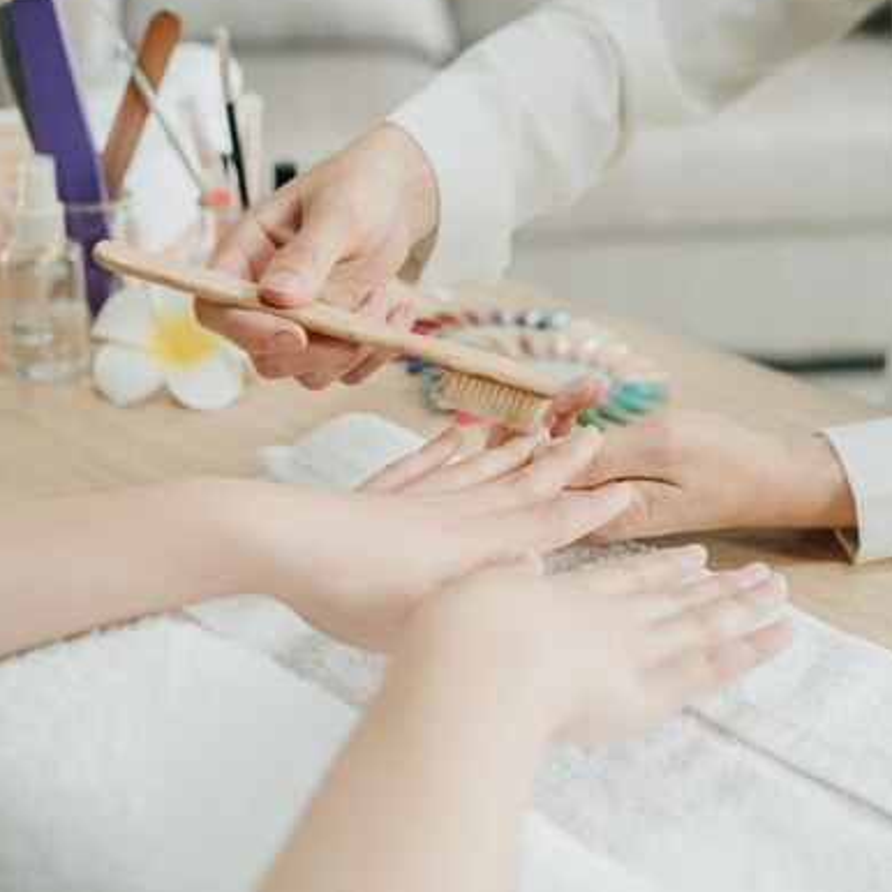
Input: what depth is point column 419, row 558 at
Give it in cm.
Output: 87 cm
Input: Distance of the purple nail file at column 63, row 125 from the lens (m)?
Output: 1.15 m
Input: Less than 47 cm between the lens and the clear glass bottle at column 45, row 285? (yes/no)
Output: no
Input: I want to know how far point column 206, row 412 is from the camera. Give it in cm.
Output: 111 cm
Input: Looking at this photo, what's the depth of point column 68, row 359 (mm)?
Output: 1153 mm
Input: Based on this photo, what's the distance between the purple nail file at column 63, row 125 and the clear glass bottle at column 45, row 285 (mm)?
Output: 80 mm
